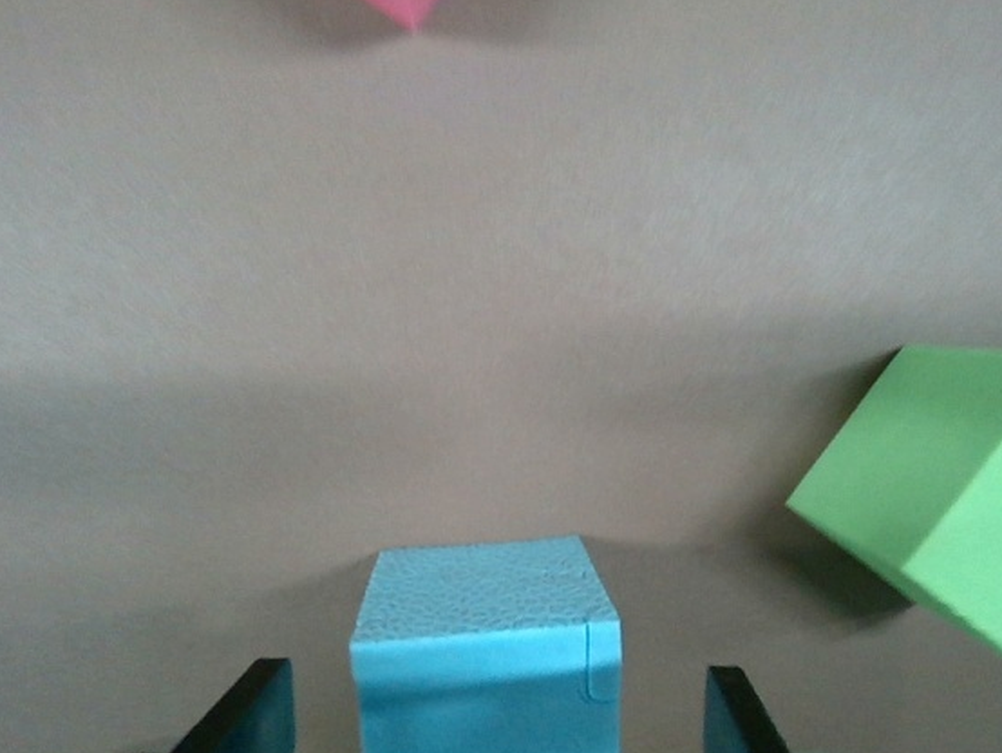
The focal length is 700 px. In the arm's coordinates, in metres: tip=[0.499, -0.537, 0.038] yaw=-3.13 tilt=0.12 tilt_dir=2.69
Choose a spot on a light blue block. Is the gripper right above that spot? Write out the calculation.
Light blue block: pixel (485, 645)
Spot straight below the gripper: (500, 700)
Gap right in the picture ≈ -0.004 m
Gap up in the picture ≈ 0.024 m
Picture right, in the arm's axes = (cos(yaw), sin(yaw)) = (cos(-3.13), sin(-3.13)) = (-1.000, -0.012)
Picture up, in the arm's axes = (-sin(yaw), cos(yaw)) = (0.012, -1.000)
Move = gap right × picture right + gap up × picture up = -0.004 × (-1.000, -0.012) + 0.024 × (0.012, -1.000) = (0.004, -0.024) m
New position = tip + move = (0.499, -0.537) + (0.004, -0.024) = (0.503, -0.561) m
Distance to move = √(0.004² + (-0.024)²) = 0.024 m
Lined up (within 0.02 m)? 0.024 ≥ 0.02, so no
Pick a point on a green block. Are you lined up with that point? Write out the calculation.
Green block: pixel (966, 482)
Spot straight below the gripper: (500, 700)
Gap right in the picture ≈ 0.107 m
Gap up in the picture ≈ 0.050 m
Picture right, in the arm's axes = (cos(yaw), sin(yaw)) = (cos(-3.13), sin(-3.13)) = (-1.000, -0.012)
Picture up, in the arm's axes = (-sin(yaw), cos(yaw)) = (0.012, -1.000)
Move = gap right × picture right + gap up × picture up = 0.107 × (-1.000, -0.012) + 0.050 × (0.012, -1.000) = (-0.106, -0.051) m
New position = tip + move = (0.499, -0.537) + (-0.106, -0.051) = (0.393, -0.588) m
Distance to move = √((-0.106)² + (-0.051)²) = 0.118 m
Lined up (within 0.02 m)? 0.118 ≥ 0.02, so no
